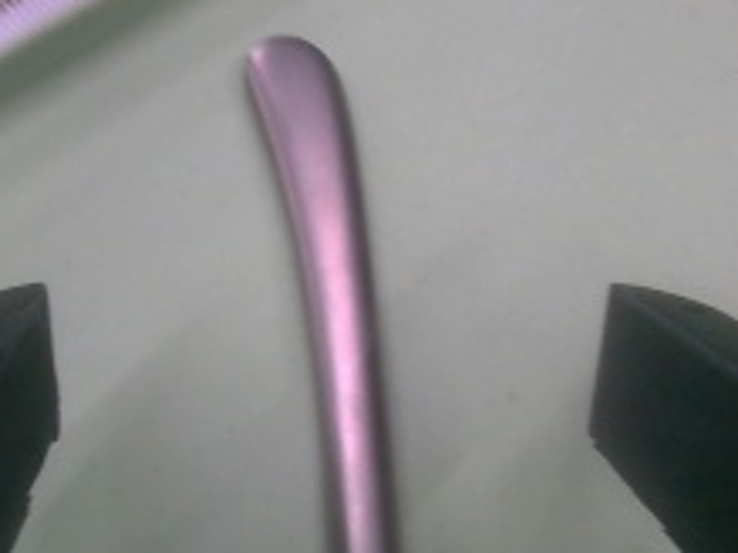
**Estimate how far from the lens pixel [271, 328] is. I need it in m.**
About 0.126 meters from the camera.

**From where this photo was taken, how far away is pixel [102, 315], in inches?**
I'd estimate 4.8 inches.

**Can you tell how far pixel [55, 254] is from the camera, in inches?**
Looks like 4.9 inches.

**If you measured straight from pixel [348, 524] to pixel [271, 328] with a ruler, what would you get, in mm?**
Approximately 35 millimeters.

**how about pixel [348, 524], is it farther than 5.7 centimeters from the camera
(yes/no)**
yes

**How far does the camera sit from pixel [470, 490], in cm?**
Roughly 12.2 centimeters.

